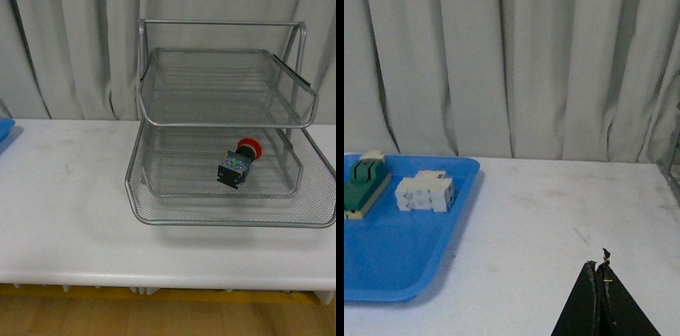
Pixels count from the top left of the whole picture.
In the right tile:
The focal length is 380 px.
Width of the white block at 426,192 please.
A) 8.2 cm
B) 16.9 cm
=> A
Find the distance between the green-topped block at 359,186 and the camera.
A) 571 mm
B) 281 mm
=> A
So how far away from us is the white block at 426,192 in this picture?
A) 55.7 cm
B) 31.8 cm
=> A
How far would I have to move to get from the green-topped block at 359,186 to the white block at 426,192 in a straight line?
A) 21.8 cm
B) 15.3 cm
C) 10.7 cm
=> C
